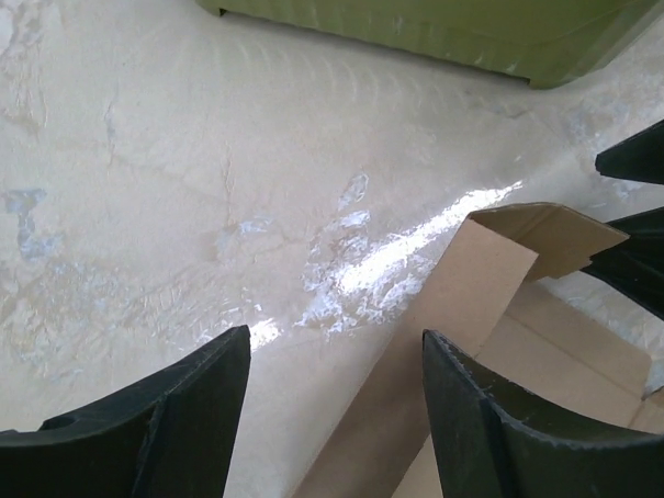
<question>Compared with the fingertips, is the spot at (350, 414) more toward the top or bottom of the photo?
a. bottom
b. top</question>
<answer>a</answer>
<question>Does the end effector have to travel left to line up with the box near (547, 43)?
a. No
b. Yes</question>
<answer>a</answer>
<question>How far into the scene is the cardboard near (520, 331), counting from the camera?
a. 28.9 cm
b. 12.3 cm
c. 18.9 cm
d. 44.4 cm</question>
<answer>a</answer>
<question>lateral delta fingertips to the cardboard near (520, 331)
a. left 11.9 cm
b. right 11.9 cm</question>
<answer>b</answer>
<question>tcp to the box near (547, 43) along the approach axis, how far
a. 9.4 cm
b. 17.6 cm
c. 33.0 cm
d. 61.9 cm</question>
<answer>b</answer>
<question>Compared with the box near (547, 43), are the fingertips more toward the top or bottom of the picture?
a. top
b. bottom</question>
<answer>b</answer>
